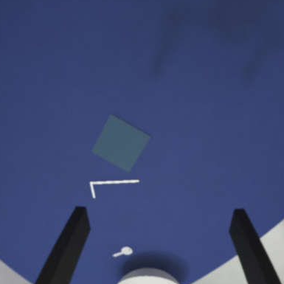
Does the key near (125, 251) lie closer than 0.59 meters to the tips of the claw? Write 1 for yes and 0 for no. 1
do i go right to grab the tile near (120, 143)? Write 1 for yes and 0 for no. 0
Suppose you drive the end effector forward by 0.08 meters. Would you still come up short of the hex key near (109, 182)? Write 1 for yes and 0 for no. 1
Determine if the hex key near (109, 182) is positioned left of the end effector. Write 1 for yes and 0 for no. 1
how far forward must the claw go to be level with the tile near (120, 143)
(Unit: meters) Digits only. 0.178
